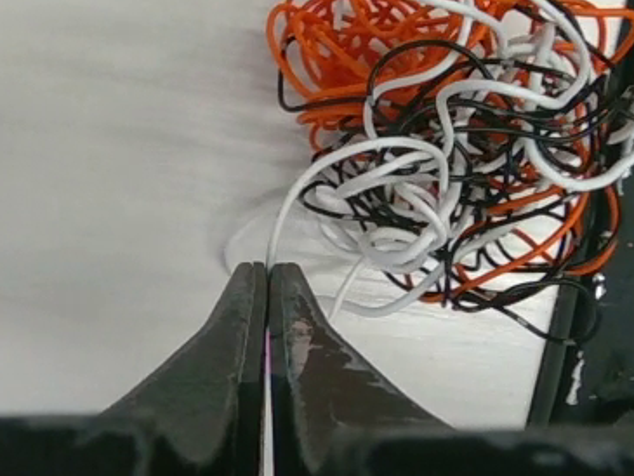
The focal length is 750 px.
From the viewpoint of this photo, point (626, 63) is 231 millimetres away.
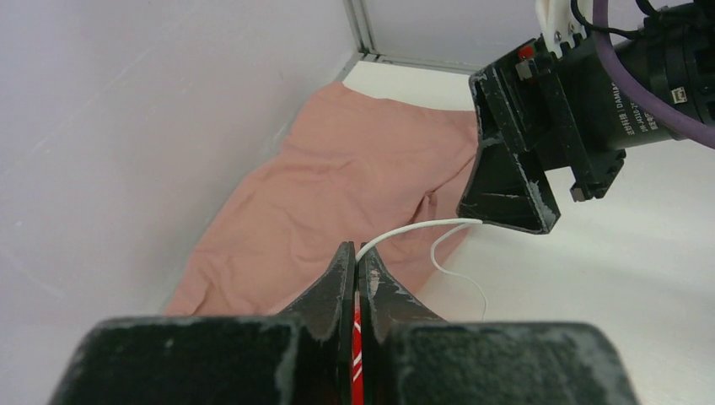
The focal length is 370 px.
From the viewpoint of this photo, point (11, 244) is 354 millimetres away.
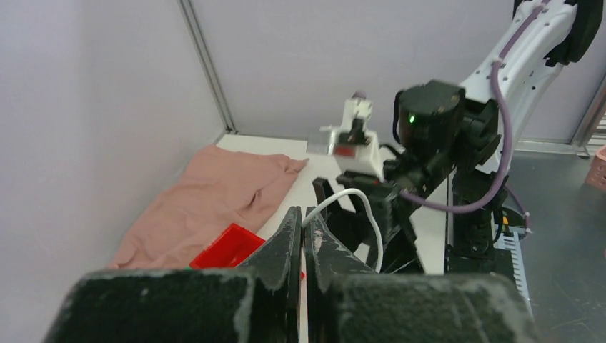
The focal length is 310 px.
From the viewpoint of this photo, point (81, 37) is 624 millimetres away.
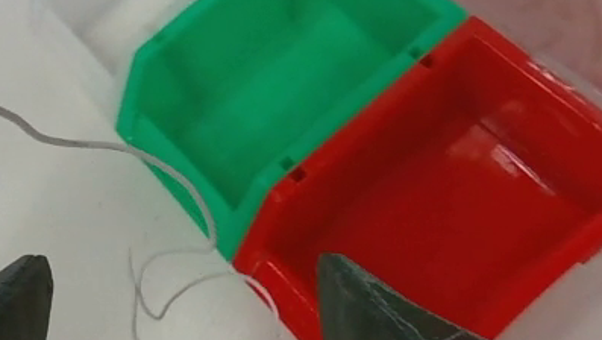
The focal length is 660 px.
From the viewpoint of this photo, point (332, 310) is 135 millimetres away.
